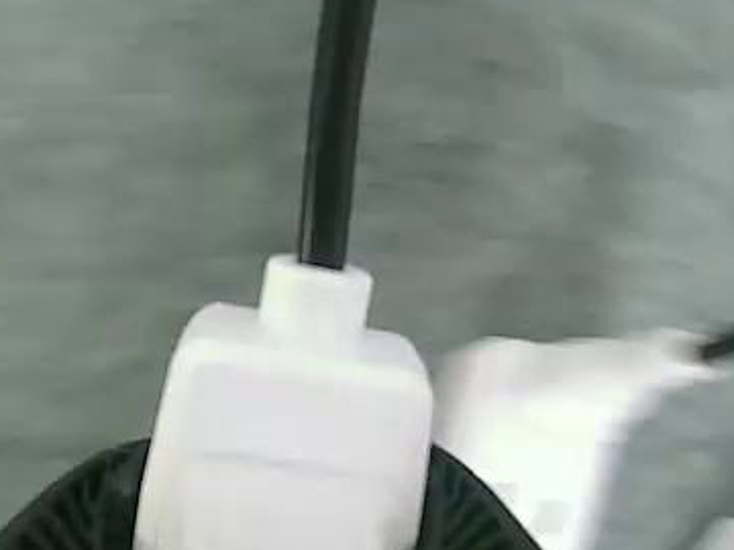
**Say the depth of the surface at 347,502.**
110 mm.

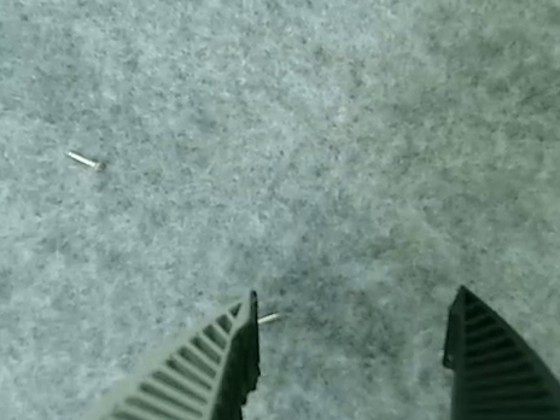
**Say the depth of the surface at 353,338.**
127 mm.

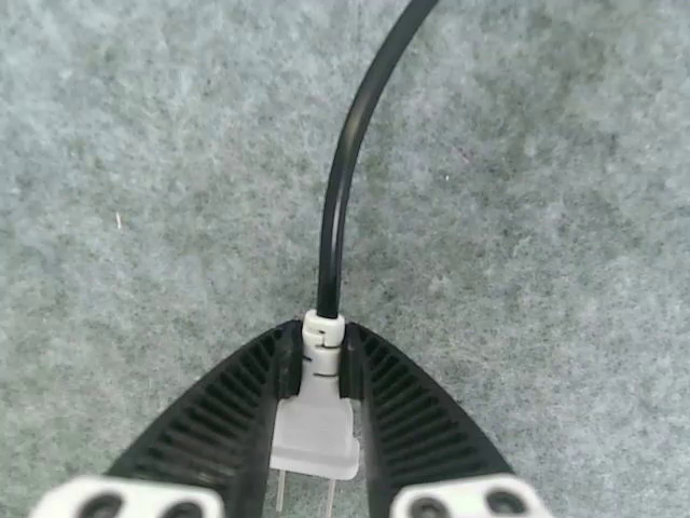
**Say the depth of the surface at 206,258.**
127 mm.

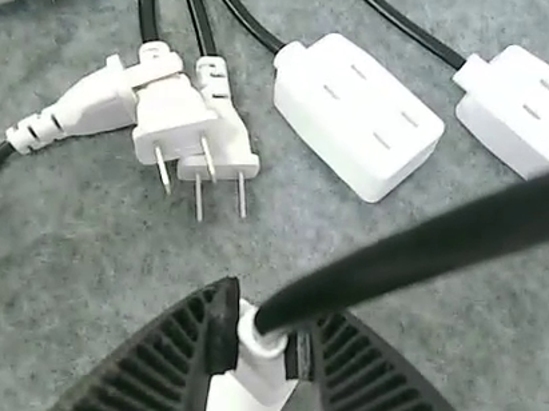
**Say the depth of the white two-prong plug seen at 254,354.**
118 mm.

